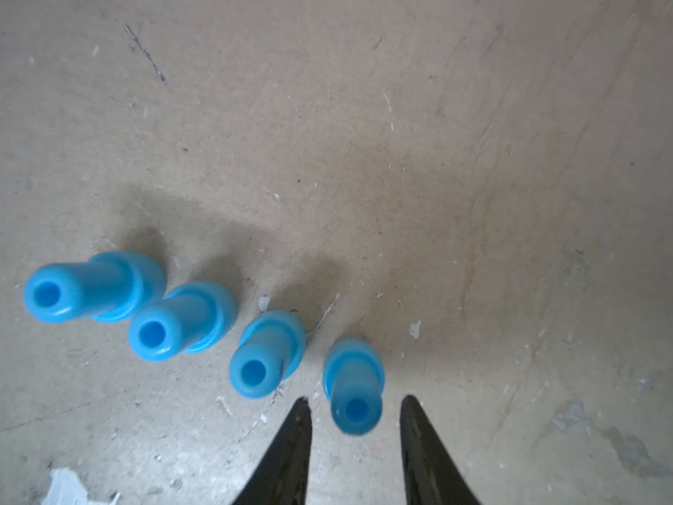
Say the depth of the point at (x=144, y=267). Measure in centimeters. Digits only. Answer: 12.1
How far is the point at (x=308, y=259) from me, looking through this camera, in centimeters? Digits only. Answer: 13.3
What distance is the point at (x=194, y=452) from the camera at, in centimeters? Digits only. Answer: 13.0
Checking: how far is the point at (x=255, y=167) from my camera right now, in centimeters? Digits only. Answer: 13.4
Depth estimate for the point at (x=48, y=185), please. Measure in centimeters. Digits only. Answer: 13.3
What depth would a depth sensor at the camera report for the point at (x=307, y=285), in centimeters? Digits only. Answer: 13.3
